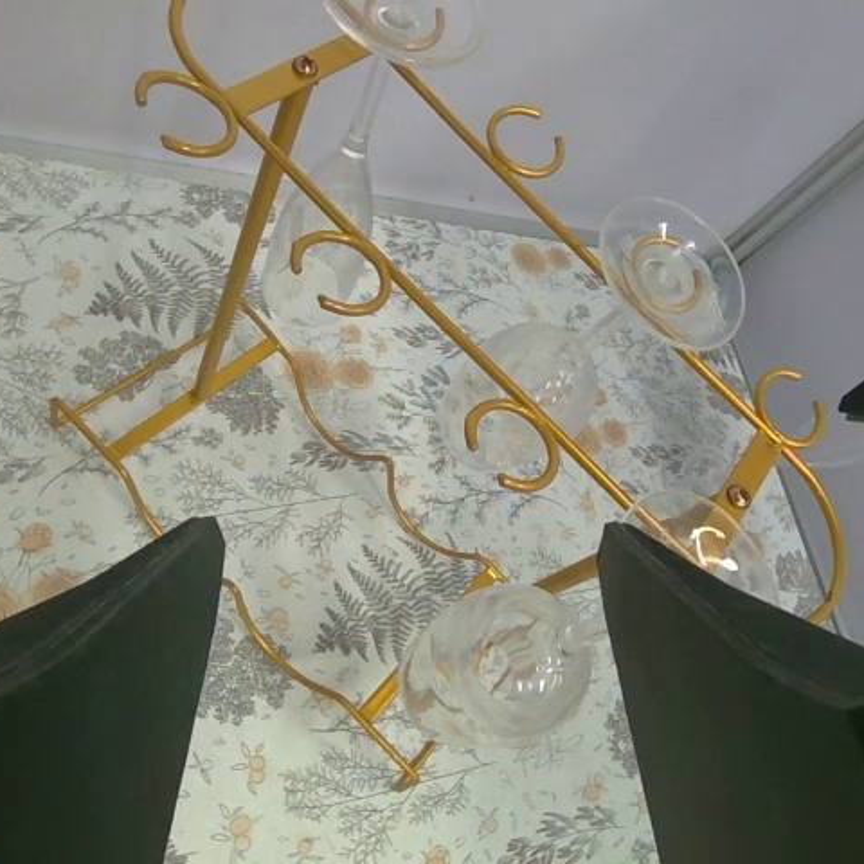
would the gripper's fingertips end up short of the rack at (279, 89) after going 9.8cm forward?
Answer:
Yes
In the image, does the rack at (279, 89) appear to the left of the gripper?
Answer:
Yes
